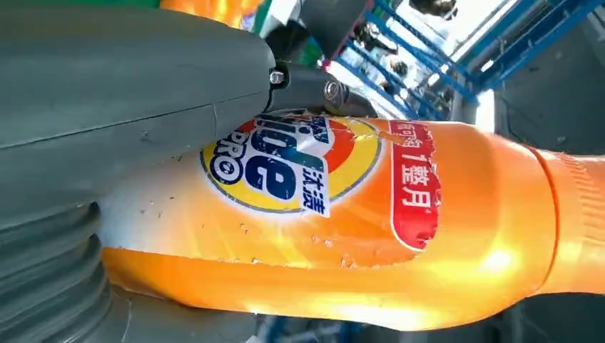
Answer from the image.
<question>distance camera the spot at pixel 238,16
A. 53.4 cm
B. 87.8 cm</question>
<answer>A.</answer>
